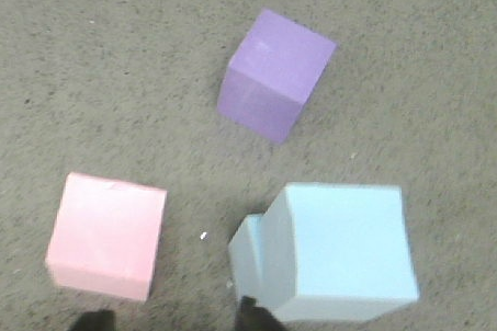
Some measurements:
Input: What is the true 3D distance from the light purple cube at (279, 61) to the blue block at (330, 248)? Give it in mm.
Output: 168 mm.
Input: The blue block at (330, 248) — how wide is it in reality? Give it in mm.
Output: 74 mm.
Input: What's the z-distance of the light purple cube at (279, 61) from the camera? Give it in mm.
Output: 375 mm.
